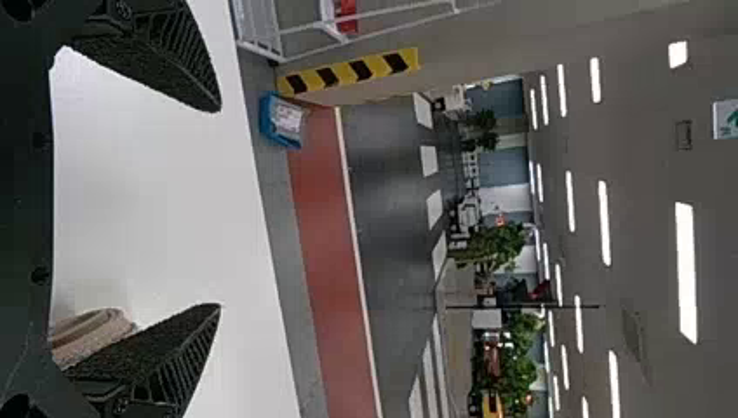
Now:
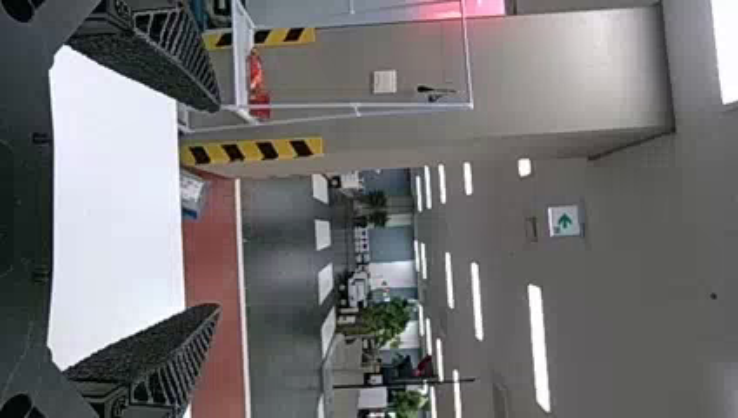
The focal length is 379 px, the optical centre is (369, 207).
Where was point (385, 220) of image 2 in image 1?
[495, 142]
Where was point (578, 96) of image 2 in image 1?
out of view
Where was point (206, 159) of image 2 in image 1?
[303, 87]
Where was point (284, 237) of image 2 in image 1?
[389, 165]
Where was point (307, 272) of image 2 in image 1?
[415, 199]
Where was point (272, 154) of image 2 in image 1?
[366, 73]
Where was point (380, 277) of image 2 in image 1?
[492, 202]
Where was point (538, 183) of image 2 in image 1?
[698, 74]
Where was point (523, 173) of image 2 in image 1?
[675, 62]
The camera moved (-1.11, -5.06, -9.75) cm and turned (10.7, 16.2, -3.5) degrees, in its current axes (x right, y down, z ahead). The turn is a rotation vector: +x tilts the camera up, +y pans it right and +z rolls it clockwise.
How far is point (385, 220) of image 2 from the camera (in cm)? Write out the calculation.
Same point in image 1: (495, 142)
Lens distortion: small
Without the rotation = (495, 142) rotated by (-10.7, -16.2, 3.5) degrees = (384, 219)
Parallax in x = 384 − 385 = -1 px, too small to triangulate
Depth ≈ 1139.6 cm
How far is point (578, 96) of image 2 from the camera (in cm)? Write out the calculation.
Same point in image 1: out of view, so can't triangulate
Depth ≈ 202.6 cm
